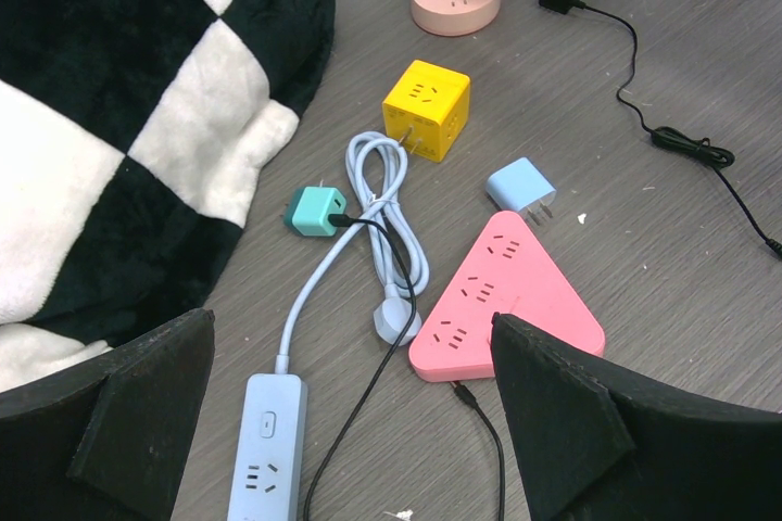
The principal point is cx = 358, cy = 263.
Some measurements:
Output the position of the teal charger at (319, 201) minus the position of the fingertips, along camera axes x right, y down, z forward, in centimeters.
[-3.2, -7.3, 26.5]
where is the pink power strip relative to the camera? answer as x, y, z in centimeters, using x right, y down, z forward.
[11.2, 1.4, 35.3]
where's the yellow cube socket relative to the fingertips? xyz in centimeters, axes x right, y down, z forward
[6.0, -15.5, 25.8]
